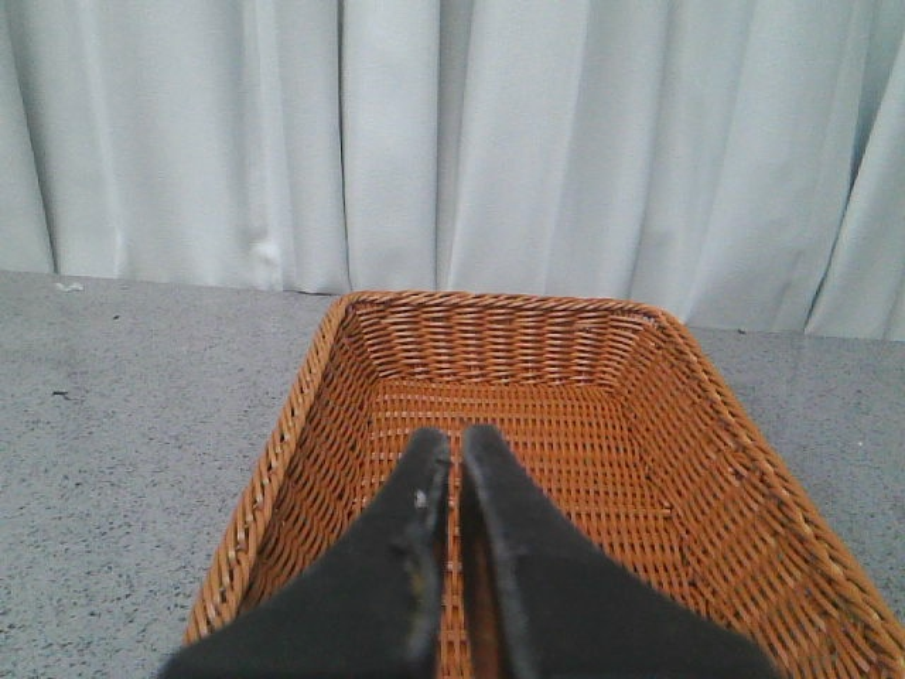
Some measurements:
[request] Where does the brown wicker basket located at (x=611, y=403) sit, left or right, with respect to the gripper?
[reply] Right
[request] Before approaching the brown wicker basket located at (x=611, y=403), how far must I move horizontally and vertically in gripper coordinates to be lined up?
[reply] Right 11.3 centimeters, then down 15.5 centimeters
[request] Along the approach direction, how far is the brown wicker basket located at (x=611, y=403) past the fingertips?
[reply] 32.7 centimeters
